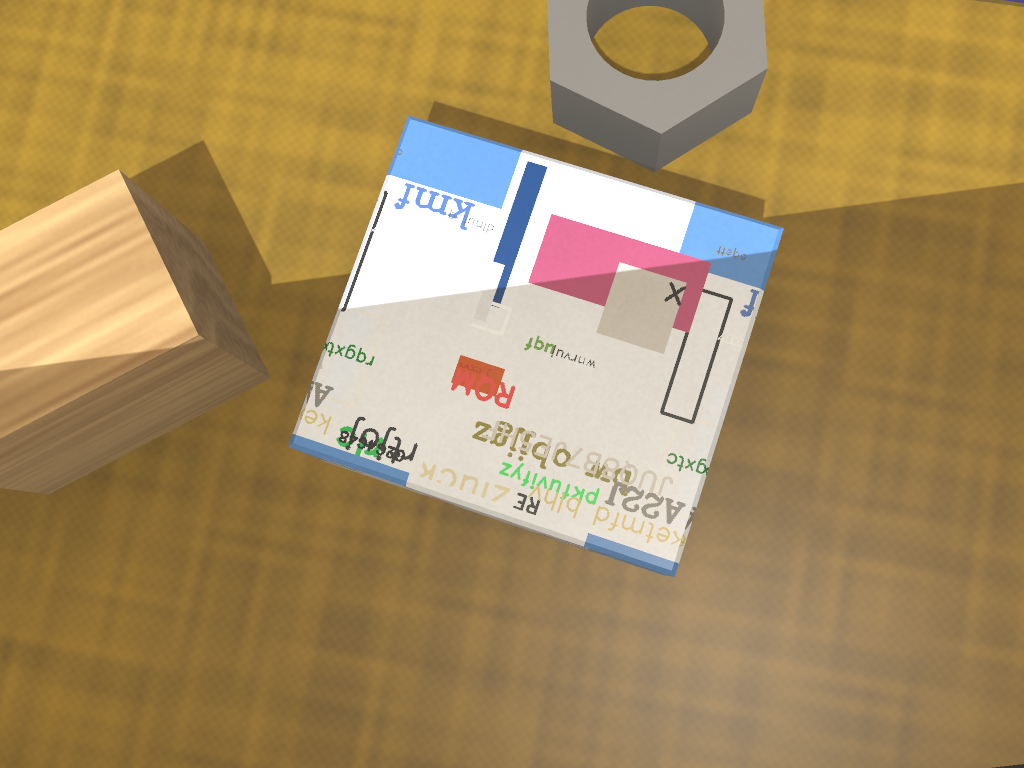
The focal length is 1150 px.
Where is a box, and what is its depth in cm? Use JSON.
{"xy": [539, 344], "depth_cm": 18.8}
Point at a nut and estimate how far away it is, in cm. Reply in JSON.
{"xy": [662, 107], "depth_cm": 20.3}
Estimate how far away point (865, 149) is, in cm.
22.1
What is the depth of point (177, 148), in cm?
23.0
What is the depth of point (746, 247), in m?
0.188
